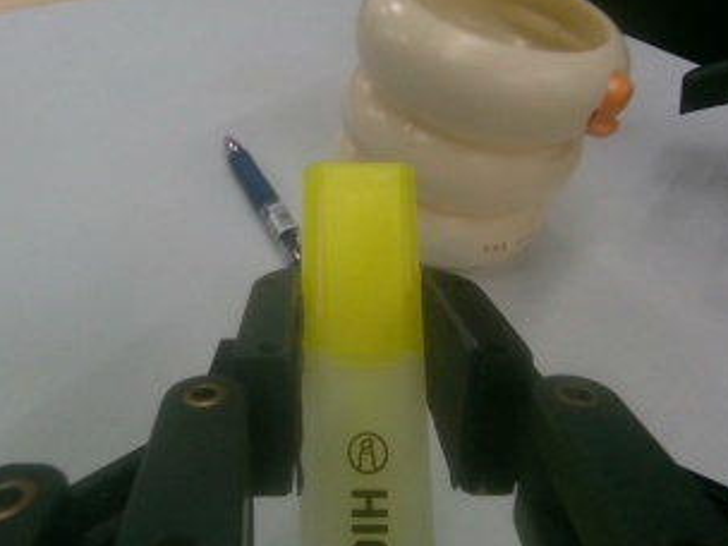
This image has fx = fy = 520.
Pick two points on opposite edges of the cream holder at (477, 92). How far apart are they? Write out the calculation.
True span ≈ 9.7 cm
Edge pixels: (346, 130), (611, 130)
Span in pixels = 611 - 346 = 265 px
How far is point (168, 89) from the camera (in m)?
0.301
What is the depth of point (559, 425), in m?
0.061
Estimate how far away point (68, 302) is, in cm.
19.6
